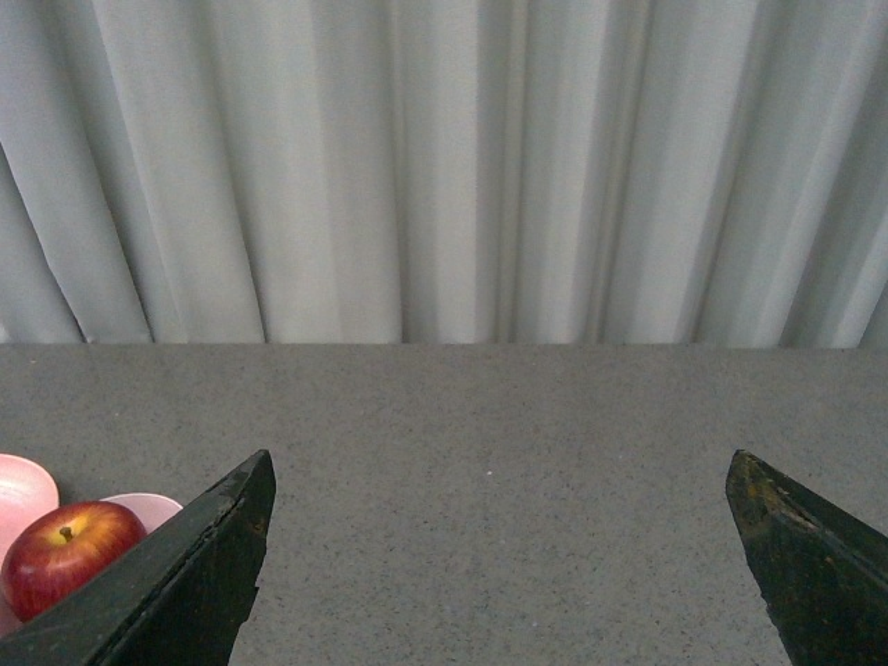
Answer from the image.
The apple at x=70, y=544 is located 0.342 m from the end effector's fingertips.
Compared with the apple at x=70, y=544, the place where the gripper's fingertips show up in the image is higher.
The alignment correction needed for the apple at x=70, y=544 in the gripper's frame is 0.234 m to the left and 0.202 m down.
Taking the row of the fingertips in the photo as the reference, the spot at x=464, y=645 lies below it.
